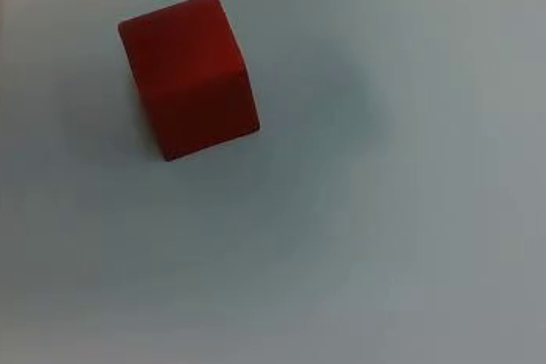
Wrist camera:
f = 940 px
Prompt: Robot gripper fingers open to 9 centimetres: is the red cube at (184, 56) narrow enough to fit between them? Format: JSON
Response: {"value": true}

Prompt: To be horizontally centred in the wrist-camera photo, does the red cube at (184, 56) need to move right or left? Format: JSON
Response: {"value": "right"}

